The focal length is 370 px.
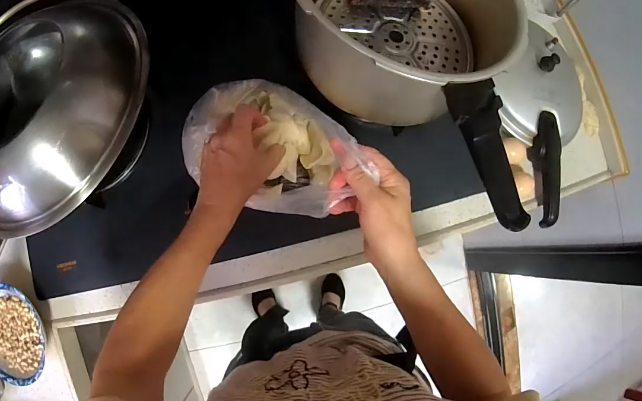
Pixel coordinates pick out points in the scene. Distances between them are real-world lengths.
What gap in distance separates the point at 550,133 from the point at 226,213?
1.710ft

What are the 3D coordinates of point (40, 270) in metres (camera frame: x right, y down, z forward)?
(-0.432, 0.110, 0.438)

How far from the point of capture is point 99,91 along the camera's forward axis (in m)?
0.326

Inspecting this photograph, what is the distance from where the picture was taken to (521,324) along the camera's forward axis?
1.254 meters

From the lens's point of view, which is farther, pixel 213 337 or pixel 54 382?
pixel 213 337

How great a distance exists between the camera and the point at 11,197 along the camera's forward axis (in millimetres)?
309

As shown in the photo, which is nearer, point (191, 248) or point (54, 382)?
point (191, 248)

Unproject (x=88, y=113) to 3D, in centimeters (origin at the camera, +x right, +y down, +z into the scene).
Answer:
(-24.4, -9.5, 32.4)

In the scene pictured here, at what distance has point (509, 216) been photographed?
1.005 ft

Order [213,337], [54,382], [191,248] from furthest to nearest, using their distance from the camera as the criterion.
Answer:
[213,337] → [54,382] → [191,248]

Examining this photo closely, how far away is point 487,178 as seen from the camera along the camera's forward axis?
0.312m

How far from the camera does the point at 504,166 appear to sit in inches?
12.22

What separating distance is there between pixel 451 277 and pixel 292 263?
999 millimetres

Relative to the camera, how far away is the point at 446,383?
1.069 feet

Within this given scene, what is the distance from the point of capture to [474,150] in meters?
0.318

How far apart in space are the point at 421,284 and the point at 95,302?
0.454m

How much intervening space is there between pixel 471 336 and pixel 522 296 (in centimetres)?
118.3

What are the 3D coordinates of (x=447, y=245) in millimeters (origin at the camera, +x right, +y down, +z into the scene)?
(477, 163, 1306)

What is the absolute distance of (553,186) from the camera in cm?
50.8

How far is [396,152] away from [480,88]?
0.717ft

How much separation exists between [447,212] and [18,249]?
0.705 meters

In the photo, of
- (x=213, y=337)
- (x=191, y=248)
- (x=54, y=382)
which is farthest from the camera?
(x=213, y=337)
